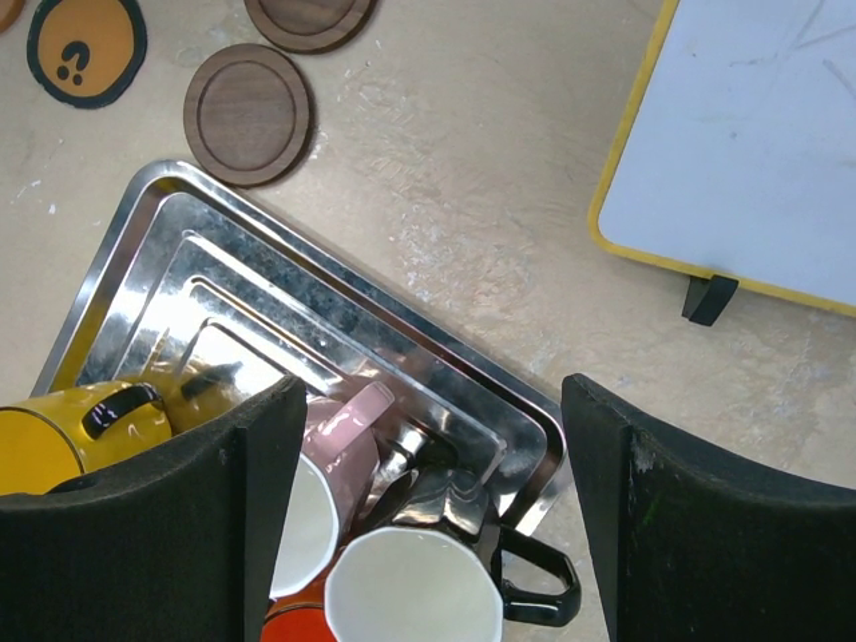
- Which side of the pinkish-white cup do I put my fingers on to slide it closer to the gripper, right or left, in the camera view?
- Left
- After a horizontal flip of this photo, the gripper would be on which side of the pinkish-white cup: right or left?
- Left
